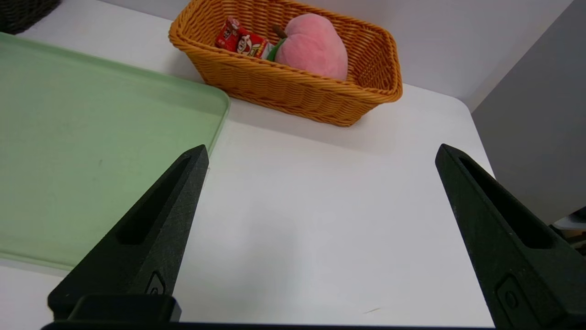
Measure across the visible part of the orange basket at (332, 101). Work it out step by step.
Physical size ≈ 28.9 cm
Edges: (172, 24), (401, 88)
Apparent size = √((401 − 172)² + (88 − 24)²) = 238 px
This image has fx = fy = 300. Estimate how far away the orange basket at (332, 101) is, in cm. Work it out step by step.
Distance from the camera = focal length × physical size / apparent size = 300 × 28.9 / 238 = 36.4 cm
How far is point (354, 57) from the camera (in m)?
0.494
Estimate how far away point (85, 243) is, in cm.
26.2
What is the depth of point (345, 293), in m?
0.285
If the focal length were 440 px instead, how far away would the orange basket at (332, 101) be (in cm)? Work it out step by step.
Distance from the camera = focal length × physical size / apparent size = 440 × 28.9 / 238 = 53.4 cm
